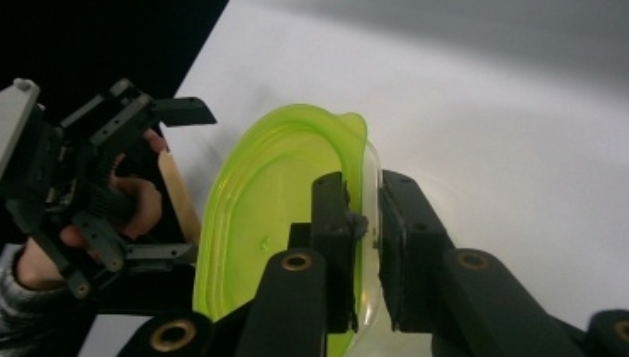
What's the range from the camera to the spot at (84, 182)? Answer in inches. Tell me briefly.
The spot at (84, 182) sits 9.6in from the camera.

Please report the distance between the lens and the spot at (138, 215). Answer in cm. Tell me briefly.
The spot at (138, 215) is at a depth of 30.3cm.

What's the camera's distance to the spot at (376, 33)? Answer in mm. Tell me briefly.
The camera sees the spot at (376, 33) at a depth of 231mm.

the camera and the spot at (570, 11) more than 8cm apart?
yep

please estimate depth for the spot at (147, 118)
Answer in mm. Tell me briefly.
The range from the camera to the spot at (147, 118) is 267mm.

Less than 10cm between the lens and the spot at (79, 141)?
nope

